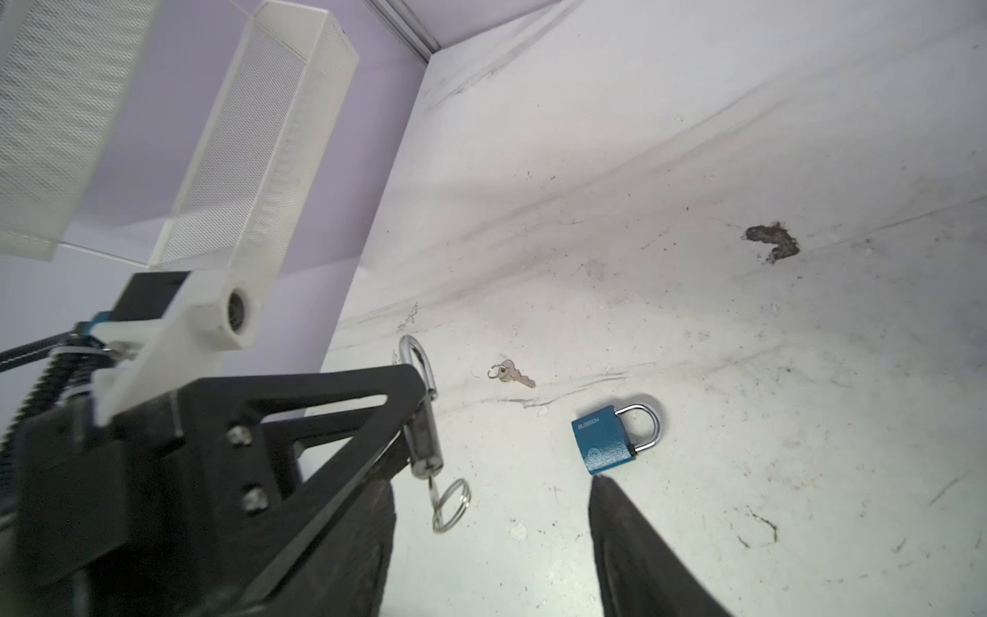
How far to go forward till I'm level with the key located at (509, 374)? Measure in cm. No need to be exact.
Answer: 21 cm
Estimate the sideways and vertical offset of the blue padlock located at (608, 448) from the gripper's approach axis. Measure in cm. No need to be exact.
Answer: right: 9 cm; down: 12 cm
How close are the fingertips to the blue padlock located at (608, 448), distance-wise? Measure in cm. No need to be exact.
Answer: 19 cm
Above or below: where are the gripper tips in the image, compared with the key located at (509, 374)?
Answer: below
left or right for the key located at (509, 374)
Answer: right
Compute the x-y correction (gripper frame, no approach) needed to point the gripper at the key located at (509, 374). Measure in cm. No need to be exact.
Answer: right: 2 cm; down: 12 cm
